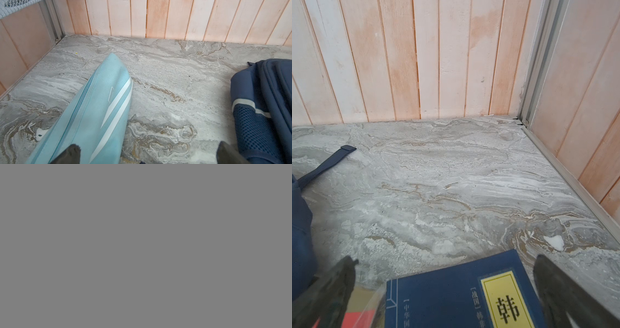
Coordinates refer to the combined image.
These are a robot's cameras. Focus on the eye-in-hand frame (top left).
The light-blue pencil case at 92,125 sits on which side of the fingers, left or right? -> Left.
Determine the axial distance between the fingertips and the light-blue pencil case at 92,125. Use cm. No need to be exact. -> 5 centimeters.
